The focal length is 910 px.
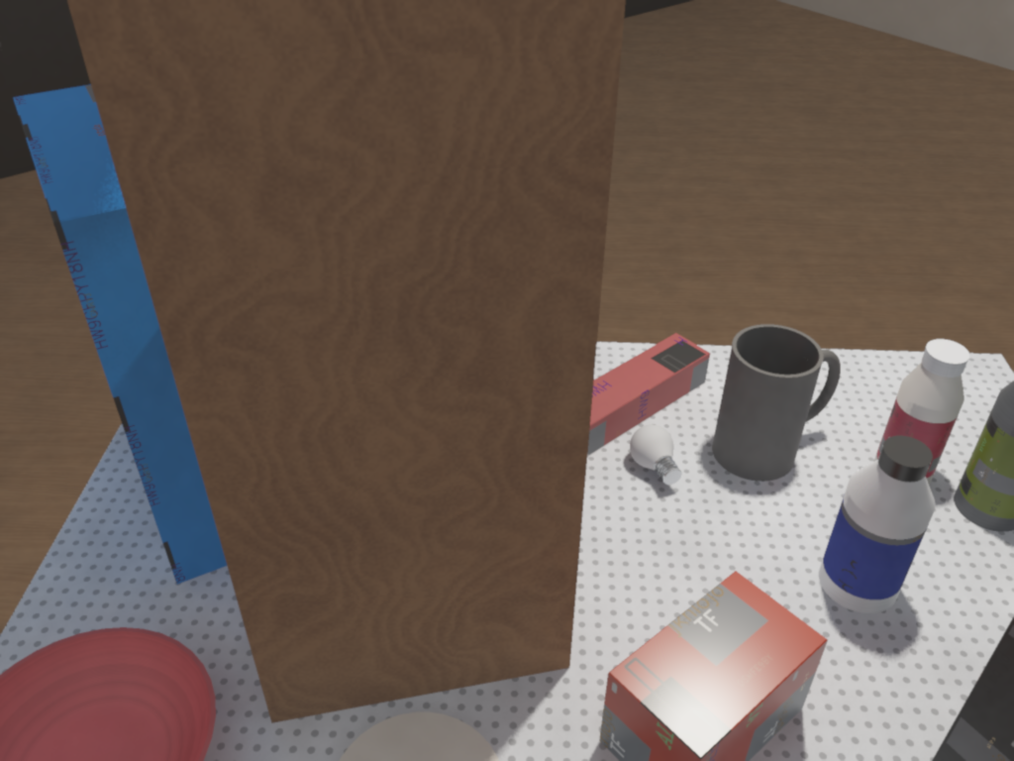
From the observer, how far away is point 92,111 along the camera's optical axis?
58.9cm

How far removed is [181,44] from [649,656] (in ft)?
1.308

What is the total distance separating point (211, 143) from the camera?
34.0cm

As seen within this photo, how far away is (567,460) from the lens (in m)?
0.484

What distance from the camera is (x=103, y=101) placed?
0.323 m

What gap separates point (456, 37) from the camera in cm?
33.5

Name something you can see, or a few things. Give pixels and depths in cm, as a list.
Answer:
- bottle (879, 527): 59.1 cm
- box (121, 317): 52.2 cm

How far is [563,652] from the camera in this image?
1.945 feet

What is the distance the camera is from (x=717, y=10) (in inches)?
149.45

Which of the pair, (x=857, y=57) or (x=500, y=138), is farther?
(x=857, y=57)

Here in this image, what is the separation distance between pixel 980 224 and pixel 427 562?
2.310 meters

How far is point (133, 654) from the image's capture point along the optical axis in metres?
0.587

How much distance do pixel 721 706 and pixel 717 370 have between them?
413 mm

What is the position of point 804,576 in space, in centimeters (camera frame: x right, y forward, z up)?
(21.8, 66.7, -14.3)

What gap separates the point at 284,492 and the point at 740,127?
2.675 metres

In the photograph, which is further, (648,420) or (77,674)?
(648,420)

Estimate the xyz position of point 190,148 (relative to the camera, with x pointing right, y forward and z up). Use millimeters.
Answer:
(-118, 340, 87)

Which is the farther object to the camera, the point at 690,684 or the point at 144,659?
the point at 144,659
